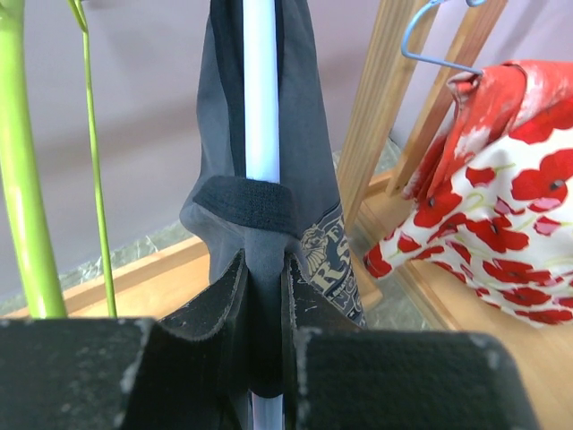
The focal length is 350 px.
The spot at x=173, y=164 and the spot at x=397, y=159 differ in depth, and the closer of them is the spot at x=173, y=164.
The distance from the camera to the spot at x=424, y=223 is 359 mm.
The distance from the camera to the spot at x=254, y=288 is 100 mm.
The nearer to the camera, of the spot at x=528, y=225 and the spot at x=287, y=282, is the spot at x=287, y=282.
From the lens, the spot at x=269, y=53 is about 120 mm away.
